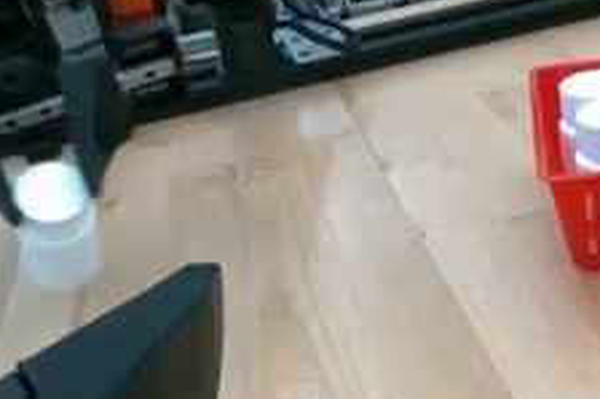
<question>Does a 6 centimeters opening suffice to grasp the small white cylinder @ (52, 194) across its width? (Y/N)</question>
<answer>Y</answer>
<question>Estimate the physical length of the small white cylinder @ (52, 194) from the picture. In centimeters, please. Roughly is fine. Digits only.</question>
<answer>6</answer>
